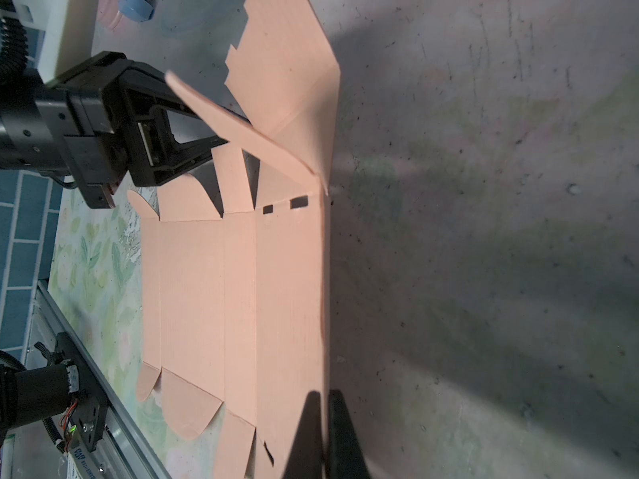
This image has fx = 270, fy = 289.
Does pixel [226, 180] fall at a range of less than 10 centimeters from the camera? No.
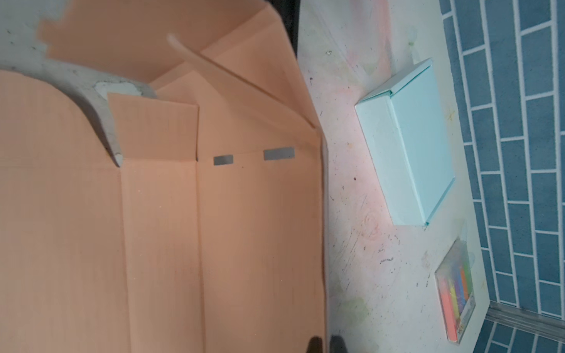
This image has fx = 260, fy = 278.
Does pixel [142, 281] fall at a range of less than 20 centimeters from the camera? Yes.
